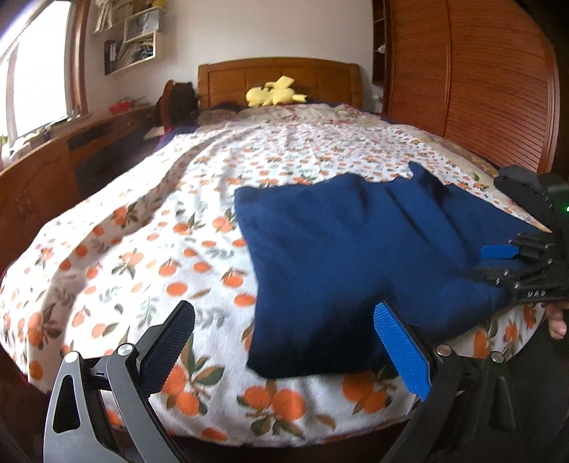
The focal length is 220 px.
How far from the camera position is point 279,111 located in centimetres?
144.7

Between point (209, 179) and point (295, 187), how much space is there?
0.667 feet

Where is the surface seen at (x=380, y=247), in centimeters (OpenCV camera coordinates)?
(10.7, 1.7, 22.9)

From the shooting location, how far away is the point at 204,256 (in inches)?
9.78

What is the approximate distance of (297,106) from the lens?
4.872 feet

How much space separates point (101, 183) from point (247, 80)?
1.42 meters

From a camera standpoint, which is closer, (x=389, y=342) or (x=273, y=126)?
(x=389, y=342)

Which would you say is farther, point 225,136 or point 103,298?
point 225,136

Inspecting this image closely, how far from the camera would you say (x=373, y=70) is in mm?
1655

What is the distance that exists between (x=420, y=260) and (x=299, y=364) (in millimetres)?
161

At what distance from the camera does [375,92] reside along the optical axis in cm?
179.9

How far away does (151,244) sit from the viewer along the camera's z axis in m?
0.26

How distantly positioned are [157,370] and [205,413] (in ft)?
0.27

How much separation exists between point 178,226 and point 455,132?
134.9 centimetres

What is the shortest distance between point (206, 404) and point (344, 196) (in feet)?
1.04

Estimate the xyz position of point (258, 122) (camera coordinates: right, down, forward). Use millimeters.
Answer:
(-162, -674, 1241)

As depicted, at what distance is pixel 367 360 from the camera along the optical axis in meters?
0.14

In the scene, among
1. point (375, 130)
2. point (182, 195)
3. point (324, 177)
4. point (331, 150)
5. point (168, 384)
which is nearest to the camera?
point (168, 384)

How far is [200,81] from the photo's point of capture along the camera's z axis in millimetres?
1531

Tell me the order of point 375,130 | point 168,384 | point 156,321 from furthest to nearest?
point 375,130 > point 156,321 > point 168,384

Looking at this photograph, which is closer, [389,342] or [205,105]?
[389,342]

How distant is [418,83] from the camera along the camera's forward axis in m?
1.05

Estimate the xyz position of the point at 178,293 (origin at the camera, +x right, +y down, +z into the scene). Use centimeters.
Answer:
(-10.0, 5.8, 18.5)
